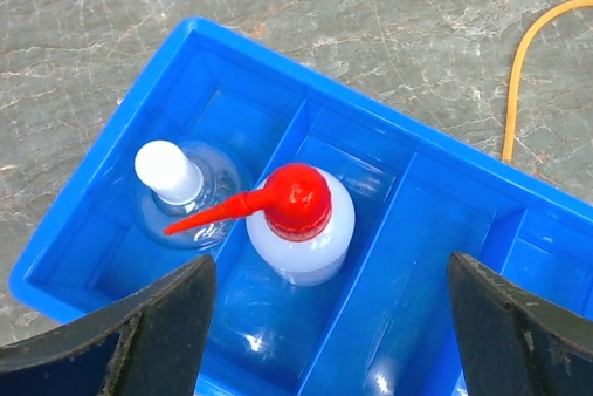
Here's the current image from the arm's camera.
**Right or left — which way should the gripper go to line up with the flask? Format: JSON**
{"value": "left"}

**what move in the camera's directions, left/right, up/down and forward/back, gets the flask at (x=184, y=184) to where the blue bin at (x=96, y=219) is? (Unit: millimetres) Roughly is fine. Use signs: + is right and up and forward. Format: JSON**
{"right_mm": -65, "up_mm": -21, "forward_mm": 28}

**relative to the camera, is the squeeze bottle farther or closer than the rubber tube? Format: JSON**
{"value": "closer"}

